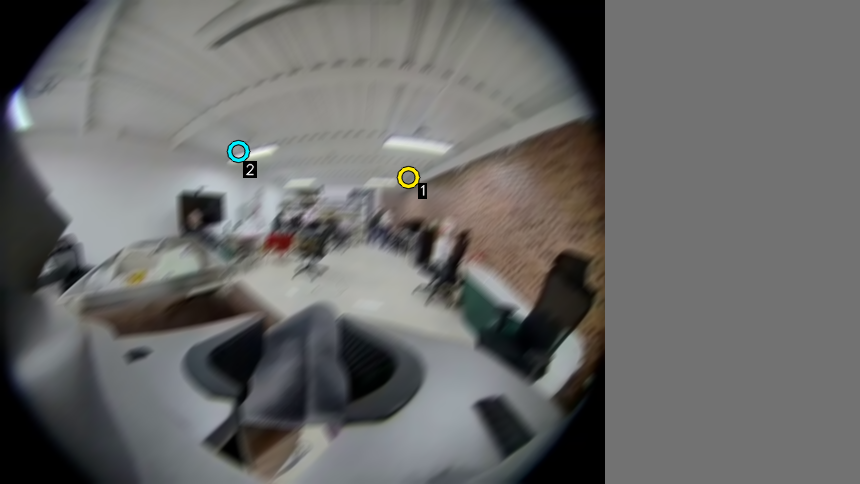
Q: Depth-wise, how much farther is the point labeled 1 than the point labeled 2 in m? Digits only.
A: 1.2
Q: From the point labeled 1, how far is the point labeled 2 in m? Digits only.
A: 5.9
